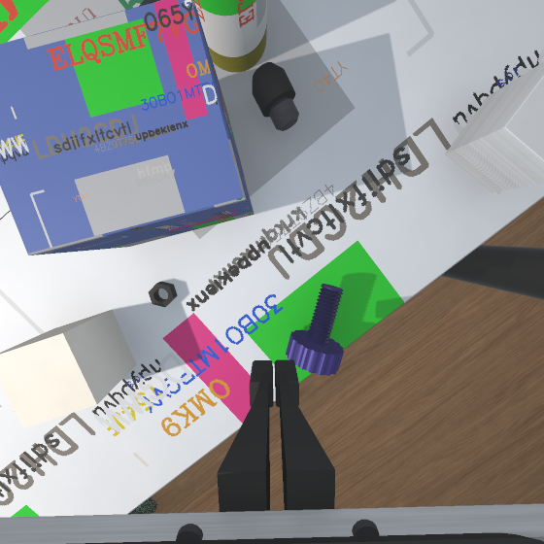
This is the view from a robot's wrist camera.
<question>Find the depth of the nut at pixel column 156, row 296. Tell me briefly.</question>
<answer>The camera is 7.4 inches from the nut at pixel column 156, row 296.</answer>
<question>What's the spatial distance between the plug at pixel column 275, row 95 and the cube at pixel column 506, row 136? Tell me briefly.</question>
<answer>About 5.2 inches apart.</answer>
<question>The plug at pixel column 275, row 95 is how far from the camera? Tell me briefly.</question>
<answer>Maybe 6.0 inches.</answer>
